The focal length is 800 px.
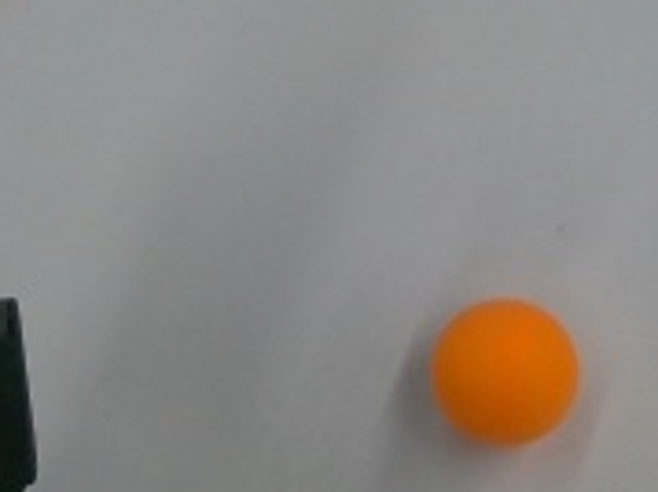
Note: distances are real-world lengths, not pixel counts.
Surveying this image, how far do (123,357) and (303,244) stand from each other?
2.90 inches

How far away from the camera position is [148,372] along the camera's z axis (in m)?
0.27

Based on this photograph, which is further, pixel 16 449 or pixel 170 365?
pixel 170 365

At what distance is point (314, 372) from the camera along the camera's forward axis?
260 mm

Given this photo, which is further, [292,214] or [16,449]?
[292,214]

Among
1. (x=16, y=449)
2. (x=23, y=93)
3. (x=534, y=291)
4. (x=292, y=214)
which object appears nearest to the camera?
(x=16, y=449)

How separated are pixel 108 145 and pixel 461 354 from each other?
16.8 centimetres

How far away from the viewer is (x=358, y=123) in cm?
28.9

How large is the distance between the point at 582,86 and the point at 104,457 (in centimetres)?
20.5

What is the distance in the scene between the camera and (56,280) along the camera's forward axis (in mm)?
293

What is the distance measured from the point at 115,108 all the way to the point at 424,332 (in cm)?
15.2

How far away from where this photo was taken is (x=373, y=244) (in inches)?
10.67

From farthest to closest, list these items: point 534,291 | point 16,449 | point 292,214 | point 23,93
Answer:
point 23,93, point 292,214, point 534,291, point 16,449

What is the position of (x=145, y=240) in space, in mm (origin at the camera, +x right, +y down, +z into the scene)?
(-66, -2, 291)

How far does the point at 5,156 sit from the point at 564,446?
0.771 feet

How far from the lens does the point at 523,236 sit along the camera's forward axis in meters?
0.26

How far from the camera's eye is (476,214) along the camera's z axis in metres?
0.27

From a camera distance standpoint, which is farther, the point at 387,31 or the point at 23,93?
the point at 23,93

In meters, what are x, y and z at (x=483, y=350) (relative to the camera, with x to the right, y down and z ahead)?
(0.041, 0.028, 0.212)

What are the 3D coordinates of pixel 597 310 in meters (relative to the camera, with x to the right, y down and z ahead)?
(0.084, 0.020, 0.246)

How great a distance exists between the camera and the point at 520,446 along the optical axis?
0.703 feet

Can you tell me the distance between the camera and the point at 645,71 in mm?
271

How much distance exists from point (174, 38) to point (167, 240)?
86mm
